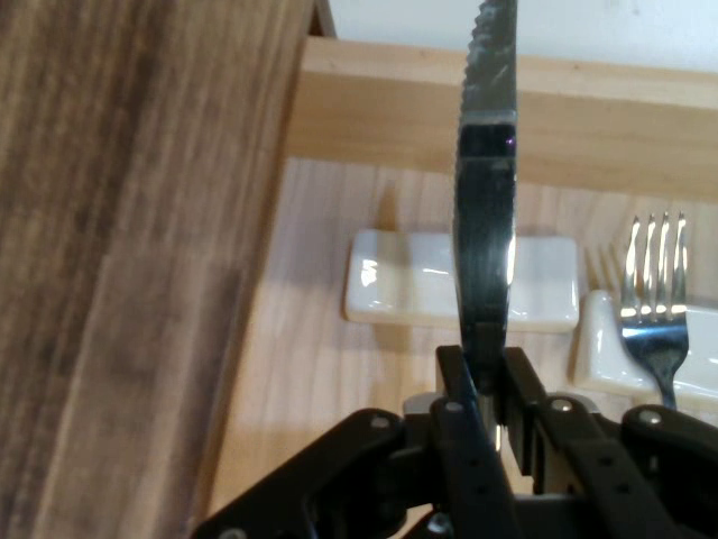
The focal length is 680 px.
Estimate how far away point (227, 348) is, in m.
0.22
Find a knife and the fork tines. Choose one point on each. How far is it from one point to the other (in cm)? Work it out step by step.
Knife: at (485, 212), depth ≈ 14.5 cm
Fork tines: at (656, 280), depth ≈ 29.8 cm
Offset across the image ≈ 10.4 cm
Depth offset = 29.8 − 14.5 = 15.3 cm
Total distance = √(offset across the image² + depth offset²) = √(10.4² + 15.3²) = 18.5 cm
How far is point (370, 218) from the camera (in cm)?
34.5
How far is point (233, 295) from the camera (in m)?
0.23
